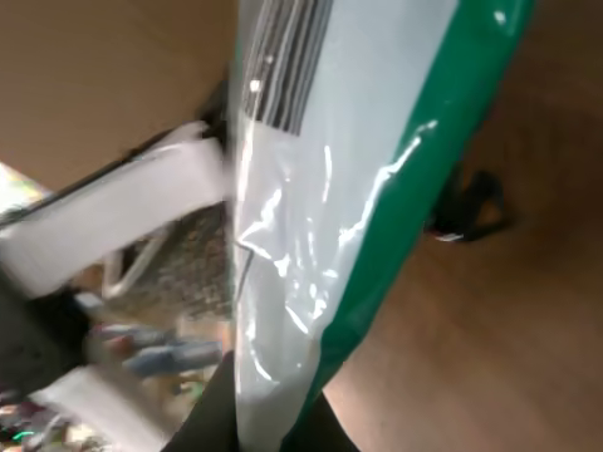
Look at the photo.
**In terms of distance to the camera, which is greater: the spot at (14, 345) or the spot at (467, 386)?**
The spot at (467, 386)

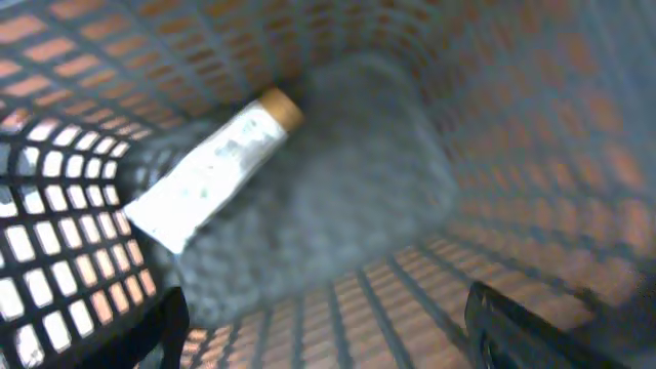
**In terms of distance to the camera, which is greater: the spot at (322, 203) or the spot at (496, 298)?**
The spot at (322, 203)

